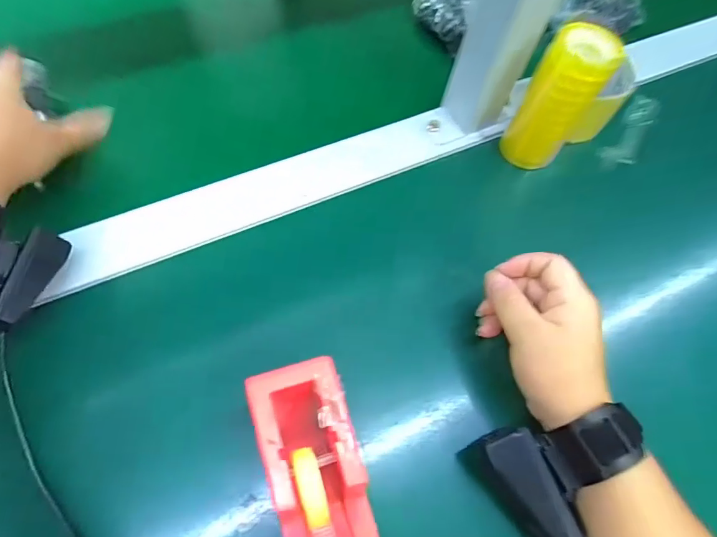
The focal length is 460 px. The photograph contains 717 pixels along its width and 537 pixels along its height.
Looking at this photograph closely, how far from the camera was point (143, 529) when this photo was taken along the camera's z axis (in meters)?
0.326

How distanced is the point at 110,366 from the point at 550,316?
31.3 cm

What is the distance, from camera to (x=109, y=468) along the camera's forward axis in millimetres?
329

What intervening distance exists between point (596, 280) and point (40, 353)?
2.217 ft

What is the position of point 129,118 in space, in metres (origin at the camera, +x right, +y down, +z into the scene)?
(-0.273, -0.180, 0.550)

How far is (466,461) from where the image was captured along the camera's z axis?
32.8 cm

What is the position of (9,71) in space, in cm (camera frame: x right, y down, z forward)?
(-26.9, -15.2, 35.3)

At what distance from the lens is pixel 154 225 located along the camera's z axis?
0.361 m

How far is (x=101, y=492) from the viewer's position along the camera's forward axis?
32.2 centimetres

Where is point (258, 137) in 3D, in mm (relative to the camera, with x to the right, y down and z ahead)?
(-133, -174, 613)

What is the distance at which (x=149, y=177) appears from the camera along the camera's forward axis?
1.846ft

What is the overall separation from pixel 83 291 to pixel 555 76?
0.385m

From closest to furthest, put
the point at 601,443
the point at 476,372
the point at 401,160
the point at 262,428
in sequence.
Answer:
the point at 262,428 < the point at 601,443 < the point at 476,372 < the point at 401,160

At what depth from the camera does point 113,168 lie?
21.39 inches

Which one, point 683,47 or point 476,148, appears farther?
point 683,47

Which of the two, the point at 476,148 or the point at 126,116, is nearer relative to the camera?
the point at 476,148

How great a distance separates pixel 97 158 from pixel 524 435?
52.7 centimetres

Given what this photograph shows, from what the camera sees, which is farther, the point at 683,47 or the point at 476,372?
the point at 683,47

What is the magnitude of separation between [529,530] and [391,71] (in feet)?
1.674

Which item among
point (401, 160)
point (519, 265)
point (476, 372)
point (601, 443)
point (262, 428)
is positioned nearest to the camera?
point (262, 428)

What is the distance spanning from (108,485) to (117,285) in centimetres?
14.2

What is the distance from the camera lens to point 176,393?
36.3 centimetres

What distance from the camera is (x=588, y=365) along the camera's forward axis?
28.2 centimetres
